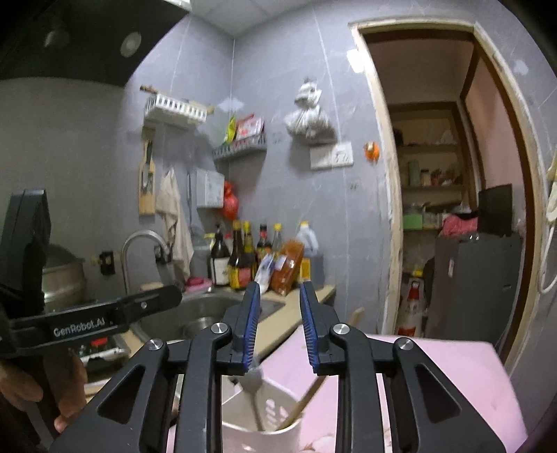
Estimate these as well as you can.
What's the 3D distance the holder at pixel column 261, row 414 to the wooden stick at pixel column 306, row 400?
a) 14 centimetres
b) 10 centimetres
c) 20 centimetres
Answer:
b
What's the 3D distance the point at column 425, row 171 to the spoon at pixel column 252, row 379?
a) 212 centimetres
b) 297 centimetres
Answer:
a
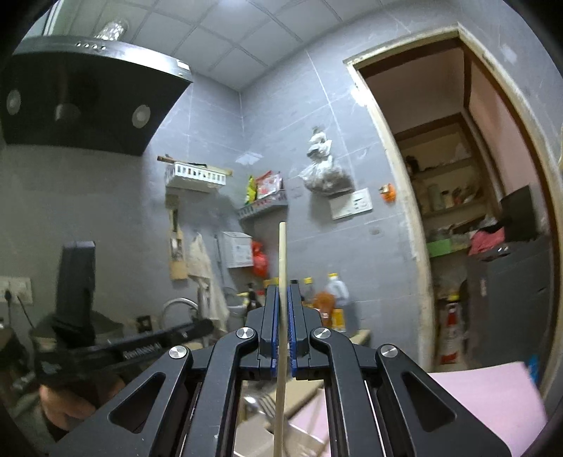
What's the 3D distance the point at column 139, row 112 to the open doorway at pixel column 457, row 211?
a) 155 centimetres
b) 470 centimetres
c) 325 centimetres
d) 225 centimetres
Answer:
d
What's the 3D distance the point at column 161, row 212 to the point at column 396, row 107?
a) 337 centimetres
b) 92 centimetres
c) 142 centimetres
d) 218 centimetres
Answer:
d
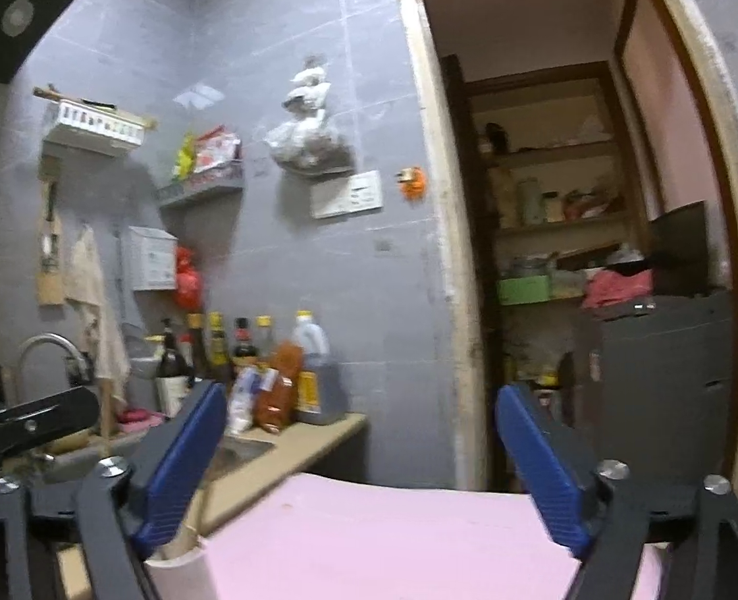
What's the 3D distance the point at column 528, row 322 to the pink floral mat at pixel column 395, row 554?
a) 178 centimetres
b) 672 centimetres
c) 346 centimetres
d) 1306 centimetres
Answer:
a
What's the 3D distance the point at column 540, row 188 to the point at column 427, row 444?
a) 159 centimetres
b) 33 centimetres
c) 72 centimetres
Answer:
a
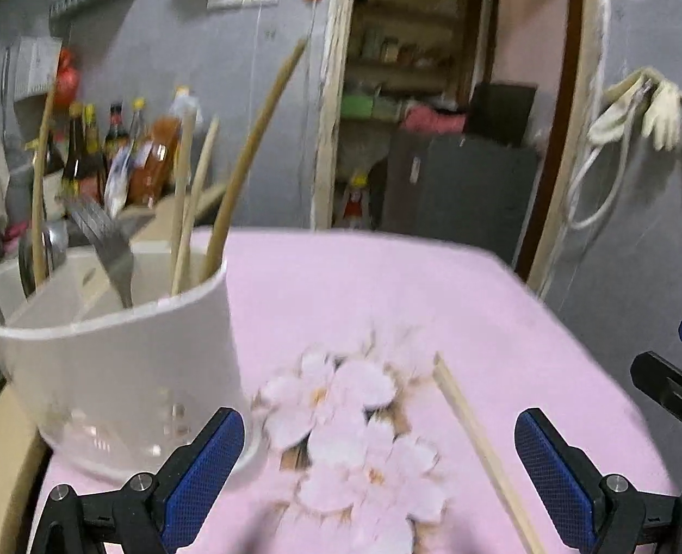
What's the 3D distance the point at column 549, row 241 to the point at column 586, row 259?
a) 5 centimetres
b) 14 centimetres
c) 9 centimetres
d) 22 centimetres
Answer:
b
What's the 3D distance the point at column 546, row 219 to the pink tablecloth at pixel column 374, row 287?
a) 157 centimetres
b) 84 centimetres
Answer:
b
